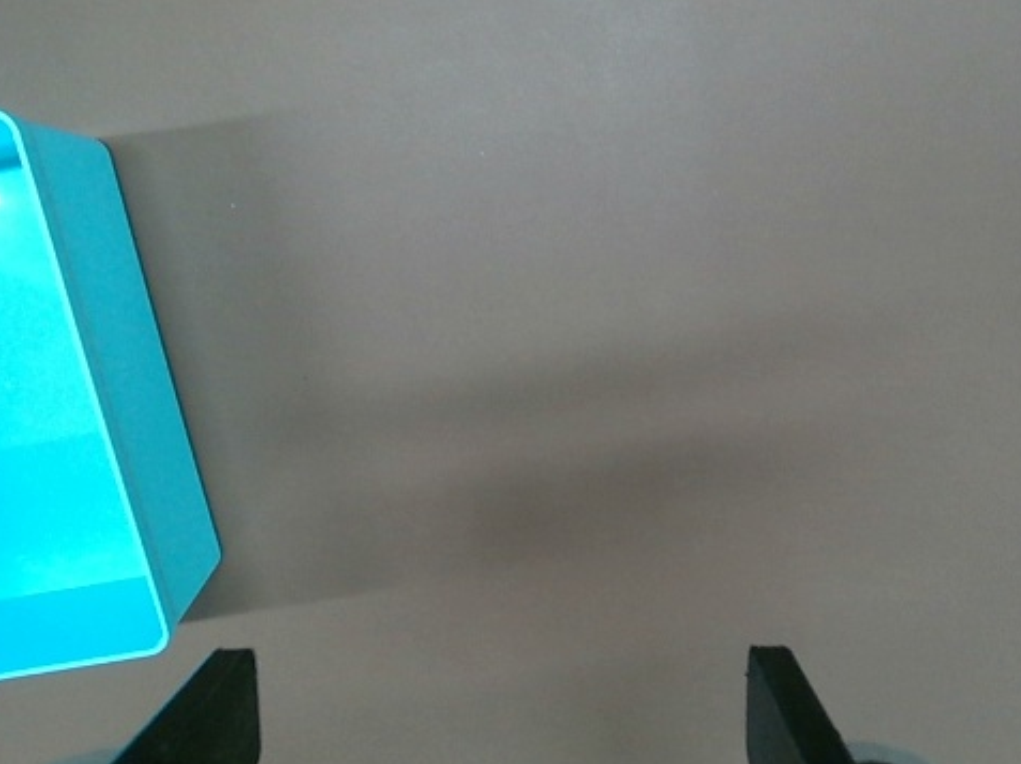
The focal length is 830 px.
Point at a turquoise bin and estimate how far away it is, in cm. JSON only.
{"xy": [114, 319], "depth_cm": 49.6}
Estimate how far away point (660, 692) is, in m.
0.605
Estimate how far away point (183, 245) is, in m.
0.543
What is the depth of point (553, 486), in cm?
57.4
